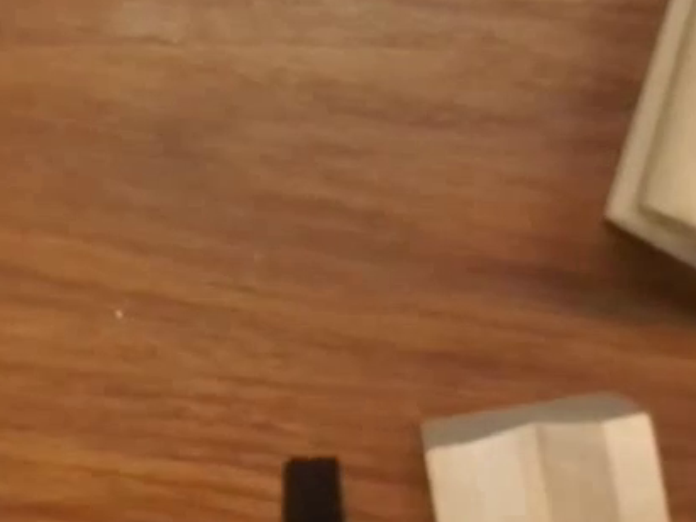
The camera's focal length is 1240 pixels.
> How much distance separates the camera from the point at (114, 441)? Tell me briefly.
The point at (114, 441) sits about 18.7cm away.
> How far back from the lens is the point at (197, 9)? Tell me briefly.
The camera is 18.7cm from the point at (197, 9).
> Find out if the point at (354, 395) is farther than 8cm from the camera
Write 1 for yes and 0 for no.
1
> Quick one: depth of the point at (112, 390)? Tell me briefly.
Roughly 18.7cm.
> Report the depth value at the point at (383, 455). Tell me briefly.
That's 18.6cm.
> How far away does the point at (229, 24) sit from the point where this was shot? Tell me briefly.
18.6cm or so.
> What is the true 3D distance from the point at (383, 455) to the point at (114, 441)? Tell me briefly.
They're about 4.1cm apart.
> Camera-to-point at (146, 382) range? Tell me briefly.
18.7cm.
